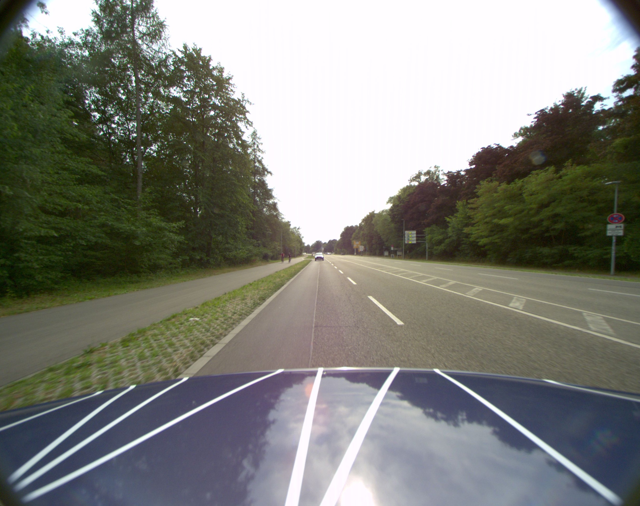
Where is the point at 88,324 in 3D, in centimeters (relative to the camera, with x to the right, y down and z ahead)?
(-555, 164, 536)

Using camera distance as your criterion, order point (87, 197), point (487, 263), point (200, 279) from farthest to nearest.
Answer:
point (487, 263) → point (200, 279) → point (87, 197)

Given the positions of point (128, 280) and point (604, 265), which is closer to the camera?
point (128, 280)

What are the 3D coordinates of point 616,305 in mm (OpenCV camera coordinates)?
(8237, 1376, 6267)

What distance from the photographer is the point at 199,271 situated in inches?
690

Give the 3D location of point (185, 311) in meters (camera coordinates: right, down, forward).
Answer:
(-3.99, 1.64, 6.59)

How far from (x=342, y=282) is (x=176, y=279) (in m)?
10.1

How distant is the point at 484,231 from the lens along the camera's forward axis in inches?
844

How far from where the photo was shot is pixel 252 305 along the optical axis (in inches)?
293

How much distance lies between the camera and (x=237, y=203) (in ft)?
68.3

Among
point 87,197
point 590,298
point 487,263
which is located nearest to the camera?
point 590,298

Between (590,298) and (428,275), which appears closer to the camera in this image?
(590,298)

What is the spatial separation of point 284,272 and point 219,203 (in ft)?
26.2

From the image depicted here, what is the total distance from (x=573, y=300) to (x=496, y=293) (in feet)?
6.16

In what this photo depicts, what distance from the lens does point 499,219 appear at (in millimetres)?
19888

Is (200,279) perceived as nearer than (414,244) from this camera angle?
Yes

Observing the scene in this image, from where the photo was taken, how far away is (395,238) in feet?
195

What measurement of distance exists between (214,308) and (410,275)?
464 inches

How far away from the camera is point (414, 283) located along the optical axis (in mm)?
11261

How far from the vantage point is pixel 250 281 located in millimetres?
13522

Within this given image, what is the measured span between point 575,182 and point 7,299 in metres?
27.1

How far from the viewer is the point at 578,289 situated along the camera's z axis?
28.0 ft

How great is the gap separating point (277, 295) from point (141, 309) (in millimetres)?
4407
